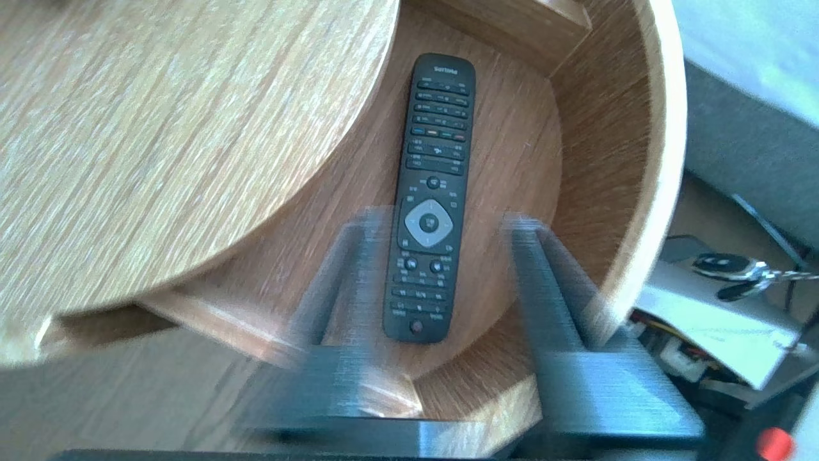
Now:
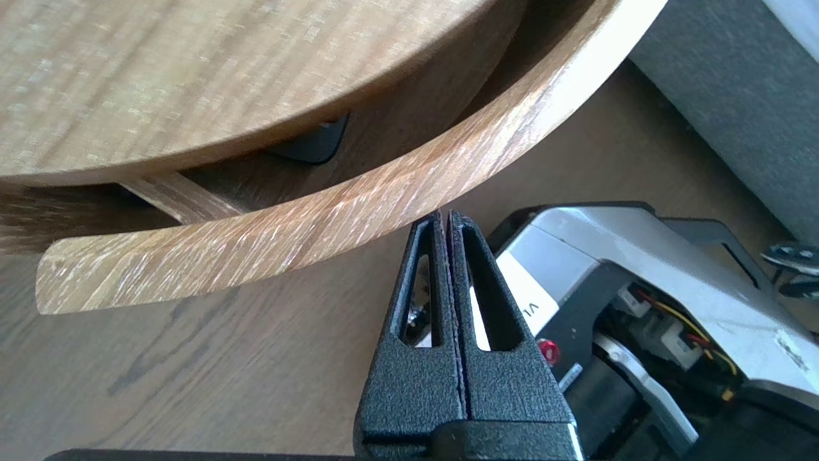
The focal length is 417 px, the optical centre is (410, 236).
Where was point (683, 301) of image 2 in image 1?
[666, 317]
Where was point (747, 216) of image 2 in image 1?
[743, 222]
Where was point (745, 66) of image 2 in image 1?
hidden
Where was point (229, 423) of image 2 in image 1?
out of view
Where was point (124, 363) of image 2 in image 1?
[179, 438]
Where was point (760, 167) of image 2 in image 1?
[729, 177]
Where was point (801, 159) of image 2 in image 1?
[760, 166]
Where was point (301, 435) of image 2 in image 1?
out of view
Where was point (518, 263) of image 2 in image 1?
hidden
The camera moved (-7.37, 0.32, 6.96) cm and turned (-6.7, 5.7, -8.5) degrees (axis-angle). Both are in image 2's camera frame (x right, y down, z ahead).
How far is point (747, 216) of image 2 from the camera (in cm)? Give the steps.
In image 1: (743, 222)
Lens distortion: small
With the camera's turn undone = (743, 222) rotated by (6.7, -5.7, 8.5) degrees = (683, 219)
Disparity in x = 683 - 747 = -64 px
Pixels from centre = 683 - 410 = 273 px
Depth = (focal length * move right - pixels from centre * move ahead) / disparity = (417 * (-7.37) - 273 * 6.96) / (-64) = (-3073.29 - 1900.08) / (-64) = -4973.37 / (-64) = 77.7 cm
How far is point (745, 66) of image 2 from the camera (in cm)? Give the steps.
In image 1: hidden, so can't triangulate
Depth by eye ≈ 50.7 cm
